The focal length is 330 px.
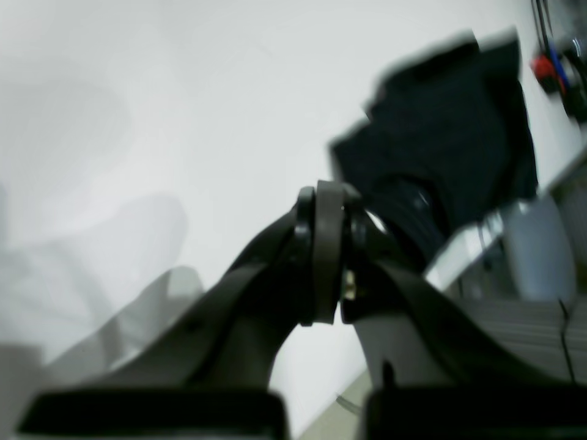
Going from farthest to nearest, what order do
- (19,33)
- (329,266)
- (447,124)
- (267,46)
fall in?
(447,124), (267,46), (19,33), (329,266)

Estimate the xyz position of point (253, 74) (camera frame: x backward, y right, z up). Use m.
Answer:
(-0.268, -0.031, 0.115)

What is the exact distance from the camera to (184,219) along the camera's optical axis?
0.229 meters

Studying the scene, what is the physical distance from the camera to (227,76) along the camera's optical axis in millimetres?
258

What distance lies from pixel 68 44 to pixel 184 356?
0.759 feet

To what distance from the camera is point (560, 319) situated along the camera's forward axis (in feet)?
0.969

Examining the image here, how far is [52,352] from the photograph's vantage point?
0.188 meters

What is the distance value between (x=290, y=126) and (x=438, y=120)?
0.204 metres

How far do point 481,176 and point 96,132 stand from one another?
0.421m

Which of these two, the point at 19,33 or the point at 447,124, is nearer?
the point at 19,33

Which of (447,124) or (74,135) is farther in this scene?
(447,124)

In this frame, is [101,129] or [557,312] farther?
[557,312]

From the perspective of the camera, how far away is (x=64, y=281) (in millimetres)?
194

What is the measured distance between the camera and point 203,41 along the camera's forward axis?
0.252 metres

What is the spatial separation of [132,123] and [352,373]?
9.93 inches

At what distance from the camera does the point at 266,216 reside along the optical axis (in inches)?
10.15

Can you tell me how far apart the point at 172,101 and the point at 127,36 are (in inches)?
1.88

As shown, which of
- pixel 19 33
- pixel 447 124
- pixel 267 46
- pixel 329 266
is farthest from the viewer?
pixel 447 124

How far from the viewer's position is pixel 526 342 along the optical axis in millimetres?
307

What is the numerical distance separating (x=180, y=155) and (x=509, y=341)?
35.1 centimetres

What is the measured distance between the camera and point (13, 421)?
176 millimetres

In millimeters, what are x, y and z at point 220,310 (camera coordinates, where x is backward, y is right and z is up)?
(-70, -15, -19)

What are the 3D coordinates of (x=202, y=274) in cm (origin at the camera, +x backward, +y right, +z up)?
(-22.9, -6.0, -3.7)
